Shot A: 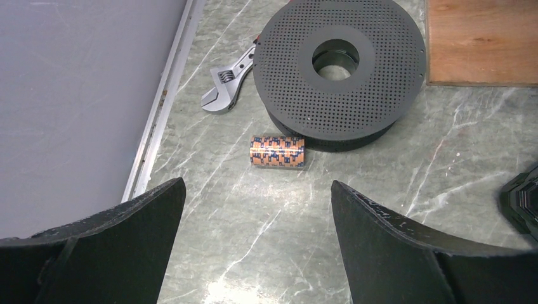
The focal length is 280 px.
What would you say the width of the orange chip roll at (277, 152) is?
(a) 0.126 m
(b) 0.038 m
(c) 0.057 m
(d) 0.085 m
b
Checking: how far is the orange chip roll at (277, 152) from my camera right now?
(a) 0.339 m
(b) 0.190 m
a
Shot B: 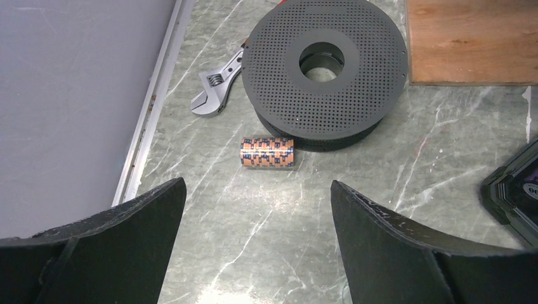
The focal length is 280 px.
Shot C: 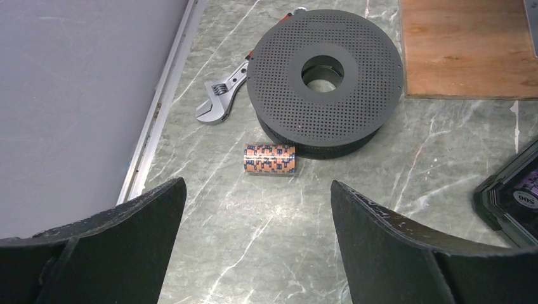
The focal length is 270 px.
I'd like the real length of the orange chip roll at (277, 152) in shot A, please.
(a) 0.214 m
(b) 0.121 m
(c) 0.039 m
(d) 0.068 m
d
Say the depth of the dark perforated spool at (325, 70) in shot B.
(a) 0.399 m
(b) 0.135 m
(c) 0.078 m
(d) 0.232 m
a
